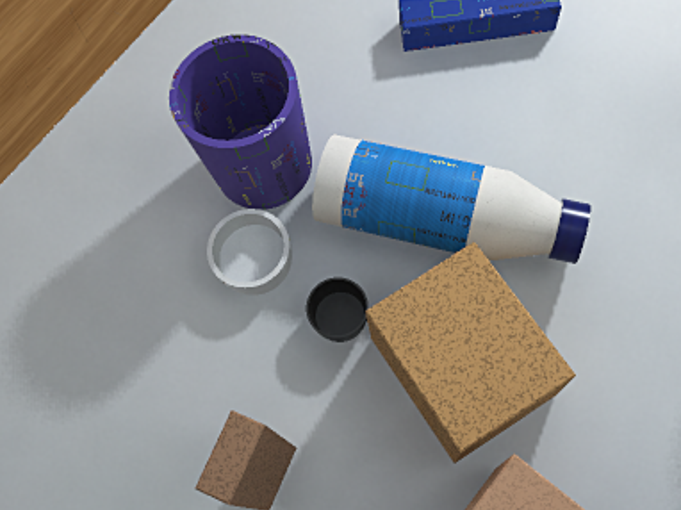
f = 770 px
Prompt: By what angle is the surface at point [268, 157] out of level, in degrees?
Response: About 88 degrees

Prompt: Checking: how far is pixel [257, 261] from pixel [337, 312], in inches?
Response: About 2 inches

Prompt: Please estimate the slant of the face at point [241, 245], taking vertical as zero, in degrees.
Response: About 90 degrees

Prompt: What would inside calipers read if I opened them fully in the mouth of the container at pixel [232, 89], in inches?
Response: About 2 inches

